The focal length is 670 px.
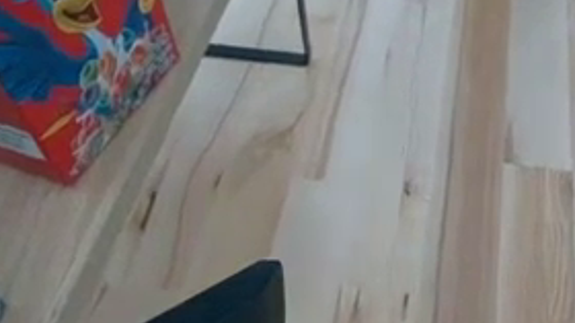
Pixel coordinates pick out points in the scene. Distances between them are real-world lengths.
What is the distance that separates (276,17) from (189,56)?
0.251 m

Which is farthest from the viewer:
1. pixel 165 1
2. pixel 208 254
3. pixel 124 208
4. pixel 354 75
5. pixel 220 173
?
pixel 354 75

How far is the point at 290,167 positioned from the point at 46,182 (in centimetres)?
20.3

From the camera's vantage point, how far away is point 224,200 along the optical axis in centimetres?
42.6

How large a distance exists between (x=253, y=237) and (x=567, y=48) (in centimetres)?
27.2

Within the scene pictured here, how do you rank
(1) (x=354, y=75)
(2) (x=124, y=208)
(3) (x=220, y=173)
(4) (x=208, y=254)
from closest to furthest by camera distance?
1. (2) (x=124, y=208)
2. (4) (x=208, y=254)
3. (3) (x=220, y=173)
4. (1) (x=354, y=75)

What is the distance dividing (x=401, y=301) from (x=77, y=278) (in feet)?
0.639

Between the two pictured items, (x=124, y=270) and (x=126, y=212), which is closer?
(x=126, y=212)

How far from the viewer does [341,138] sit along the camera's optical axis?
1.462ft

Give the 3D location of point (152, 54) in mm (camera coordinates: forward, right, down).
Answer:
(270, -50, -41)

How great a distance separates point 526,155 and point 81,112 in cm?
28.6

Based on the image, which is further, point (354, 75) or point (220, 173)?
point (354, 75)

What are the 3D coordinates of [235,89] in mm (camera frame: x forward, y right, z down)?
(485, -35, -51)

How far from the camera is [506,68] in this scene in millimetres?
467

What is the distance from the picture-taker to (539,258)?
1.213 feet

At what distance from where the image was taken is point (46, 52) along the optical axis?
0.218m

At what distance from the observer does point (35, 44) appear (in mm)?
214

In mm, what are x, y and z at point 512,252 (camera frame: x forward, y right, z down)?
(374, 132, 53)

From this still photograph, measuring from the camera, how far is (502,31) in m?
0.491

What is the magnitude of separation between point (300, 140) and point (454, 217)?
0.116 metres

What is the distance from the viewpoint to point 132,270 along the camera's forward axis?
0.403 m

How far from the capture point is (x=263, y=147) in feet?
1.473

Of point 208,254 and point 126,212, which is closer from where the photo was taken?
point 126,212
